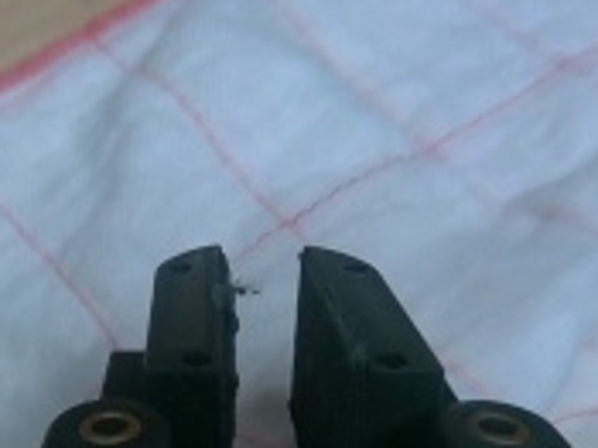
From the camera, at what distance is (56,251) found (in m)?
0.159

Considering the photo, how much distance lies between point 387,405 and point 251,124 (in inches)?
4.58

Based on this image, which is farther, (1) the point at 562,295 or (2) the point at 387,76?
(2) the point at 387,76

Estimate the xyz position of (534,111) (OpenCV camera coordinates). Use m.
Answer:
(0.056, -0.027, 0.194)

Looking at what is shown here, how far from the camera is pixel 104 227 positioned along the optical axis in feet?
0.537

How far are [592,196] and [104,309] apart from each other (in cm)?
11.3

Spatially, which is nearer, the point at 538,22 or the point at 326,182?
the point at 326,182

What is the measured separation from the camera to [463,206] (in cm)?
17.5

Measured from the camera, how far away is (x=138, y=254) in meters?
0.160

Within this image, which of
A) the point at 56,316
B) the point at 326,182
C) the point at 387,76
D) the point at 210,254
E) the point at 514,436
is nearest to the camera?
the point at 514,436

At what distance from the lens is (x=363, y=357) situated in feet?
0.263

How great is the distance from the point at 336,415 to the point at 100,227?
0.096 metres

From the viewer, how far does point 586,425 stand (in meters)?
0.149

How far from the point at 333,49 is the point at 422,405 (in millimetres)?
138

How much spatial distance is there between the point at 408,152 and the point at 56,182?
0.083 m

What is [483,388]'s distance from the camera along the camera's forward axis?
0.150 m

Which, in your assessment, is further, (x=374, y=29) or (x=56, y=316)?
(x=374, y=29)

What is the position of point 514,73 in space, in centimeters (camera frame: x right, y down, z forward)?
(5.3, -3.7, 20.1)

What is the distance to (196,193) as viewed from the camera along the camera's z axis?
0.561 ft

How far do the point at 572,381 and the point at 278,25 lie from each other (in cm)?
11.5

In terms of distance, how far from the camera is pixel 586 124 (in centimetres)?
19.3

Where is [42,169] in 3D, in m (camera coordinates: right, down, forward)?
(-0.061, -0.013, 0.171)

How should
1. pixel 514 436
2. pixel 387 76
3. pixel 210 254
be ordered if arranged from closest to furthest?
pixel 514 436 < pixel 210 254 < pixel 387 76
